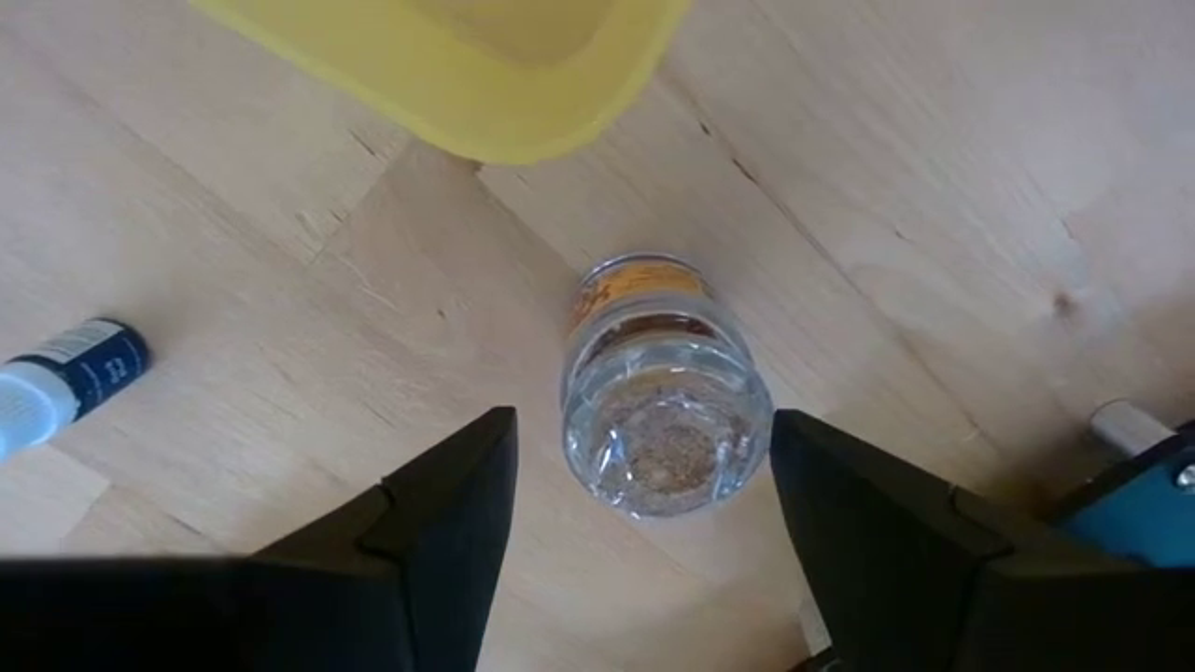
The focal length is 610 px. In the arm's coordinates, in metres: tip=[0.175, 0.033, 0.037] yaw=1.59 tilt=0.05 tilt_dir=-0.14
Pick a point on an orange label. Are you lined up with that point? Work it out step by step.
Orange label: pixel (641, 280)
Spot straight below the gripper: (654, 435)
Error right in the image ~ -0.001 m
Error up in the image ~ 0.017 m
Image right, in the arm's axes = (cos(yaw), sin(yaw)) = (cos(1.59), sin(1.59)) = (-0.019, 1.000)
Image up, in the arm's axes = (-sin(yaw), cos(yaw)) = (-1.000, -0.019)
Move = error right * image right + error up * image up = -0.001 * (-0.019, 1.000) + 0.017 * (-1.000, -0.019) = (-0.017, -0.001) m
Goal = tip + move = (0.175, 0.033) + (-0.017, -0.001) = (0.158, 0.032) m
Length of the move = sqrt((-0.017)**2 + (-0.001)**2) = 0.017 m
Lined up (within 0.02 m)? 0.017 < 0.02, so yes
